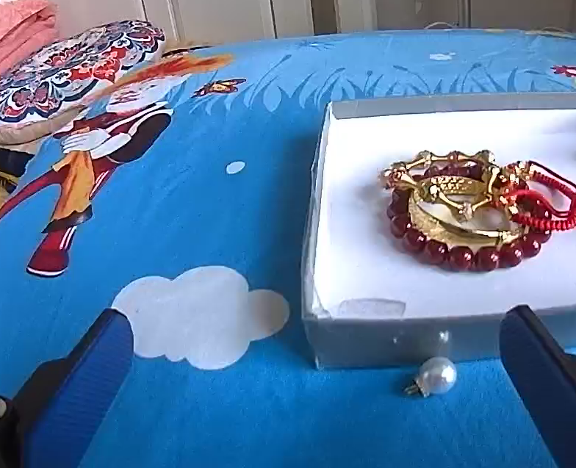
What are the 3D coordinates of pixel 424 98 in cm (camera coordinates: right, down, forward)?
(8.7, -8.6, 27.1)

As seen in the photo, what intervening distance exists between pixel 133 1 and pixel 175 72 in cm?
64.3

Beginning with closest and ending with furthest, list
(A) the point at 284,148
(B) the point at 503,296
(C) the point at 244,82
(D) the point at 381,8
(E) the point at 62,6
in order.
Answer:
1. (B) the point at 503,296
2. (A) the point at 284,148
3. (C) the point at 244,82
4. (D) the point at 381,8
5. (E) the point at 62,6

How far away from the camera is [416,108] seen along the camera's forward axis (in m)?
0.276

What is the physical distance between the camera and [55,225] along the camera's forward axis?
0.927ft

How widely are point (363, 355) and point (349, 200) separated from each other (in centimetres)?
9.9

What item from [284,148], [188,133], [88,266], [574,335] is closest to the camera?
[574,335]

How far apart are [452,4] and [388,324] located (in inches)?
31.40

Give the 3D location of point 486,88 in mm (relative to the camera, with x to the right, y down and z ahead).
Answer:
(165, -119, 338)

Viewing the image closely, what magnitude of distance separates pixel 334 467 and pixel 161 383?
81 mm

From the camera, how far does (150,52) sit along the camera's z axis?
68.4 cm

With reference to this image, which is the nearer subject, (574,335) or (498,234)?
(574,335)

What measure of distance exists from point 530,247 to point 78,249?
0.825ft

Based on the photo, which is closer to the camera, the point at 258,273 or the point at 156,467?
the point at 156,467

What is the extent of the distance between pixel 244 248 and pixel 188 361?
71mm

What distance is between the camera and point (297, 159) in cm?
29.5

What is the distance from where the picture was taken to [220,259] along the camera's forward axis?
0.768 feet

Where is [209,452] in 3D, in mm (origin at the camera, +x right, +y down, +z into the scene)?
(-30, 82, 155)

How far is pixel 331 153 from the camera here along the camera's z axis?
26.4cm

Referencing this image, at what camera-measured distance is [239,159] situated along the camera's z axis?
30.5cm

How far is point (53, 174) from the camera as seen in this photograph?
333 millimetres

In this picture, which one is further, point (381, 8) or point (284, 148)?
point (381, 8)

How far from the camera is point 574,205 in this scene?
196 mm
